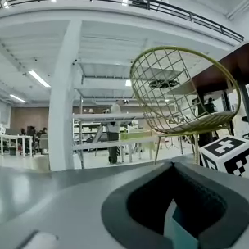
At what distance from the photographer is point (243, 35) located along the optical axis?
7.610 ft

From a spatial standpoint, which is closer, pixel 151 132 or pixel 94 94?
pixel 94 94

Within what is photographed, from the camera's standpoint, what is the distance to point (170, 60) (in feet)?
10.215

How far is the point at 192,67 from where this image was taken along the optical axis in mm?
3392

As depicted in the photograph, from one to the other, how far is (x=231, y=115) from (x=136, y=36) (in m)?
2.428

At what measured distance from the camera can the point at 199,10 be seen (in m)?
2.394

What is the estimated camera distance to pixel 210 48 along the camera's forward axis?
2.076 m

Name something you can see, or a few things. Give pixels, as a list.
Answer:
- yellow wire chair [176,90]

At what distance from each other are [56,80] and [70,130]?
68.8 cm

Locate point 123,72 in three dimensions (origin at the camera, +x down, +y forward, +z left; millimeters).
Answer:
(-919, 2150, 57)

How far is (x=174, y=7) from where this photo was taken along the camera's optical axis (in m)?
2.097

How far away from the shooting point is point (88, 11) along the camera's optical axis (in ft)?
5.711

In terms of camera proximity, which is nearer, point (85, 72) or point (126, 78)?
point (85, 72)

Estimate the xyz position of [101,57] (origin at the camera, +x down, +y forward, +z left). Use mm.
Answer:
(-1762, 3199, 699)

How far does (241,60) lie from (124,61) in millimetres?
3399

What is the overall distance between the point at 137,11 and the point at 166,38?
800mm

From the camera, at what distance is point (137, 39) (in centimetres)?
243.2
